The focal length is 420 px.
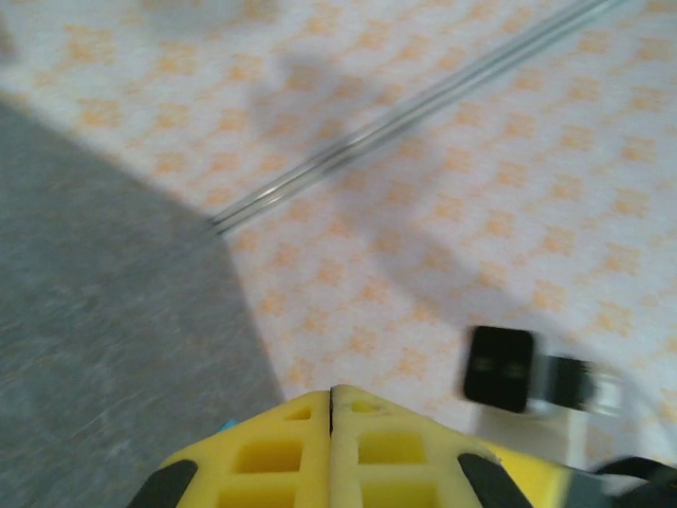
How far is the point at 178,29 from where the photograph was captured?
48.4cm

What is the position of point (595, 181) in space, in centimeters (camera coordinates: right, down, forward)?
(43.8, -12.3, 69.0)

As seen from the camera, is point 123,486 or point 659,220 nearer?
point 123,486

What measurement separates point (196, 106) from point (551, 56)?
0.641 meters

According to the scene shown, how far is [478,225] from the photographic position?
728 mm

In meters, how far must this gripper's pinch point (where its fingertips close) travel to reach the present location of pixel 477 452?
0.037

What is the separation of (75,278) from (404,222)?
53.5cm

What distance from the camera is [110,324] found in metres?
0.415

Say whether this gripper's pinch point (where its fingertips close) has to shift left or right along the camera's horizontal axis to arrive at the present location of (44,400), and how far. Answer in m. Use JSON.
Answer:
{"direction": "left", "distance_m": 0.219}

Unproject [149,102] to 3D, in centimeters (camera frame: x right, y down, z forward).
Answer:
(-24.5, -20.4, 55.2)

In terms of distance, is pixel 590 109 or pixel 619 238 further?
pixel 590 109

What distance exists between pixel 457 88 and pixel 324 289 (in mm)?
453

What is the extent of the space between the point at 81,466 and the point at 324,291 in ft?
1.660

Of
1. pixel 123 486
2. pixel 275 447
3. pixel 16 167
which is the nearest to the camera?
pixel 275 447

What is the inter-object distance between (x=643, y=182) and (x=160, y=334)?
75.9 cm

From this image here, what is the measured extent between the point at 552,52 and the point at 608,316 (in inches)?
19.19

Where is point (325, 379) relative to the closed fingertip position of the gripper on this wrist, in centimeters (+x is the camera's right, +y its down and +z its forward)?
(-1.5, 18.5, 64.3)

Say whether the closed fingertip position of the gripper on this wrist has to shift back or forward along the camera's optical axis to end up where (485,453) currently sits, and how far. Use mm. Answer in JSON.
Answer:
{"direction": "back", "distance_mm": 30}

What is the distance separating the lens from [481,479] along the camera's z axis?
0.056 m

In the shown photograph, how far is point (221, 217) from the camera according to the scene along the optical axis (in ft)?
2.748

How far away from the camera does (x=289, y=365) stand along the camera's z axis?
0.759 metres

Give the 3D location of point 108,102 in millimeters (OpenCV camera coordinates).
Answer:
(-286, -195, 525)

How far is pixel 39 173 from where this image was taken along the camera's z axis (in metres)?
0.430

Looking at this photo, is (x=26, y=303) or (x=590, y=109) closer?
(x=26, y=303)

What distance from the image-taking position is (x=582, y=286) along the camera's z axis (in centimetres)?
65.8

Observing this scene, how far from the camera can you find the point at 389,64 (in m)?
0.684

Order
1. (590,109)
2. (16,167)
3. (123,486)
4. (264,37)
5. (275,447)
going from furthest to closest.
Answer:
(590,109) → (264,37) → (16,167) → (123,486) → (275,447)
